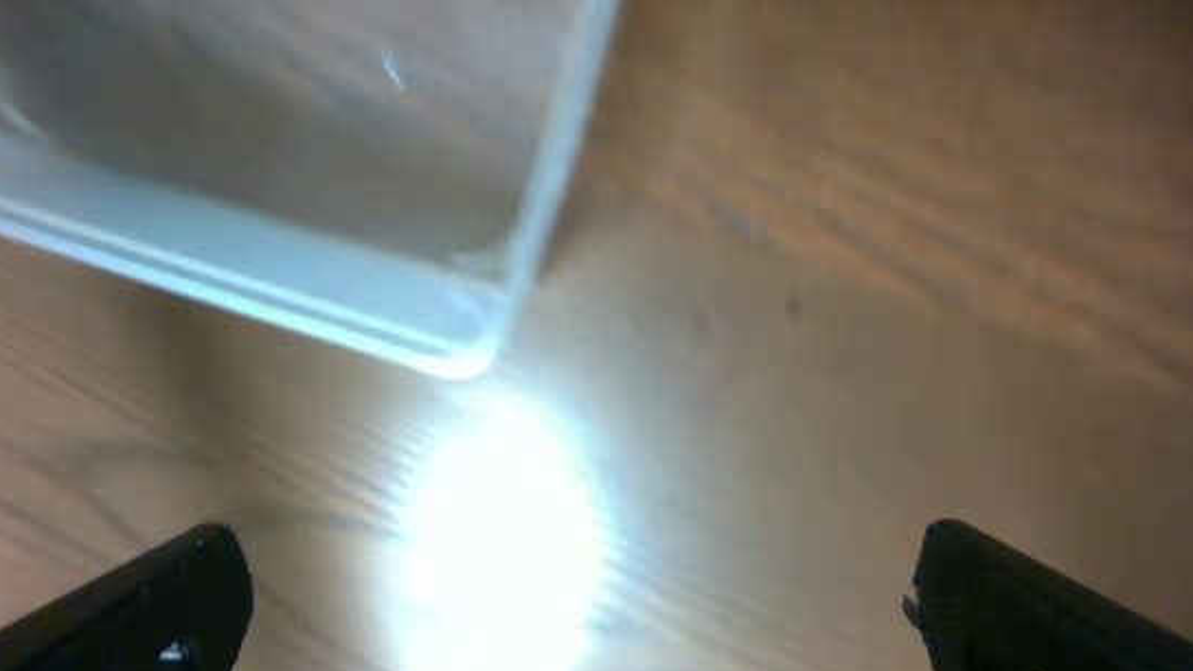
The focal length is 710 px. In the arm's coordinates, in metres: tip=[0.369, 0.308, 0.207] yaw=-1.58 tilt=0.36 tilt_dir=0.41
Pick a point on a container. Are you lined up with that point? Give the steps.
Container: at (259, 115)
Where the gripper would land: (647, 349)
Gap right in the image ~ -0.175 m
Gap up in the image ~ 0.103 m
Image right, in the arm's axes = (cos(yaw), sin(yaw)) = (cos(-1.58), sin(-1.58)) = (-0.009, -1.000)
Image up, in the arm's axes = (-sin(yaw), cos(yaw)) = (1.000, -0.009)
Move = gap right * image right + gap up * image up = -0.175 * (-0.009, -1.000) + 0.103 * (1.000, -0.009) = (0.105, 0.174) m
New position = tip + move = (0.369, 0.308) + (0.105, 0.174) = (0.474, 0.482) m
Length of the move = sqrt(0.105**2 + 0.174**2) = 0.203 m
Lined up (within 0.02 m)? 0.203 >= 0.02, so no
